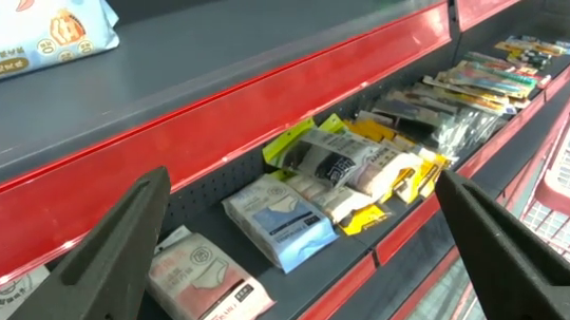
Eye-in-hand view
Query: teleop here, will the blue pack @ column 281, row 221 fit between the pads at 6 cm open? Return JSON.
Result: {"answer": false}
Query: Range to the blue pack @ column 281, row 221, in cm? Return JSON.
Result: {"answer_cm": 61.8}
